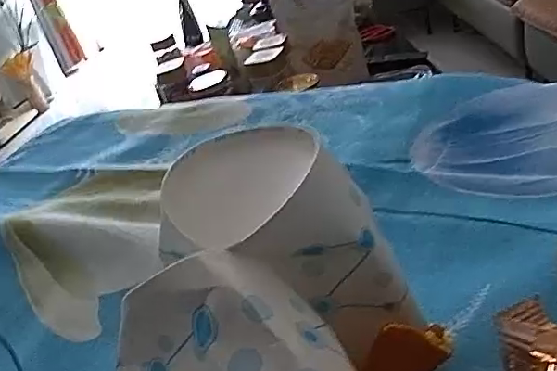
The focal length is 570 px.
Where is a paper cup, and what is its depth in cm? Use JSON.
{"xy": [269, 198], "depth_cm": 15.6}
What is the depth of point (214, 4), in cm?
367.7
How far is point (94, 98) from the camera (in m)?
3.140
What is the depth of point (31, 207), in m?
0.361
